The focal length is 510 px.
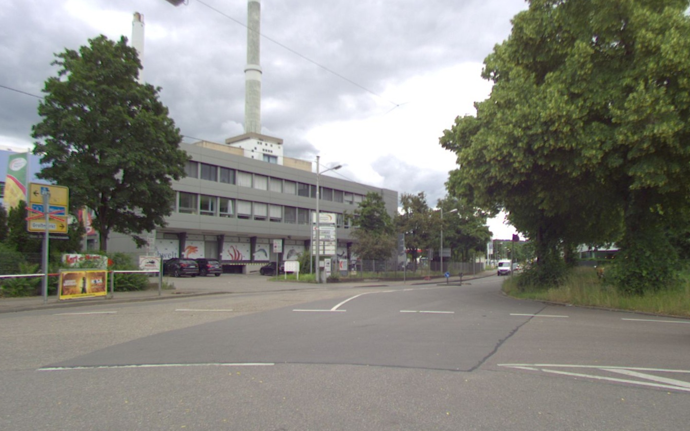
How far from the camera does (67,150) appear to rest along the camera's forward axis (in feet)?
82.4

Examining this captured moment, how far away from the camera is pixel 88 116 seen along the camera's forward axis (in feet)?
75.3

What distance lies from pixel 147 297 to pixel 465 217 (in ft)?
202

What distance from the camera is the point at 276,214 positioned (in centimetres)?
6028

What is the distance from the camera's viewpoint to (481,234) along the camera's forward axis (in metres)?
75.3

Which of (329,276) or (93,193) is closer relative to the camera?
(93,193)

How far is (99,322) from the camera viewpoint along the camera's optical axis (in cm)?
1136

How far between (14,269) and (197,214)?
3203cm

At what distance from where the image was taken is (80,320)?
11954mm

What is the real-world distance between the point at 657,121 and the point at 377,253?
34.7 meters

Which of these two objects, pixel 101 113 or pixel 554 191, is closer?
pixel 554 191

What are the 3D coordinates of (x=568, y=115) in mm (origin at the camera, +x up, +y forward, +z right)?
(3017, 15720, 6993)

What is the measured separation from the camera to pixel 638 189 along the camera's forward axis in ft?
55.1

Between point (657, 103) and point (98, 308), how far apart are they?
17732 mm

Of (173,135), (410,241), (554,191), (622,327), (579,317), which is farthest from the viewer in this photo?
(410,241)

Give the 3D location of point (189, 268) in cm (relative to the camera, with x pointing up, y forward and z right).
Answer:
(-459, 4531, -1361)

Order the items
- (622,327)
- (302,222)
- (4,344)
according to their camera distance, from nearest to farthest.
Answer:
(4,344) < (622,327) < (302,222)

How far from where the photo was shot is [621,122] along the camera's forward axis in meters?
17.1

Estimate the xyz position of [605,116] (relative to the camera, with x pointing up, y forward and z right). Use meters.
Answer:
(3.22, 16.86, 8.73)

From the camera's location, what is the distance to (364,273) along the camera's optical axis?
44.0 m

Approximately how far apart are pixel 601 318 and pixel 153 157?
19.7m

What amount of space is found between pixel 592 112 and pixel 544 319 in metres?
7.43
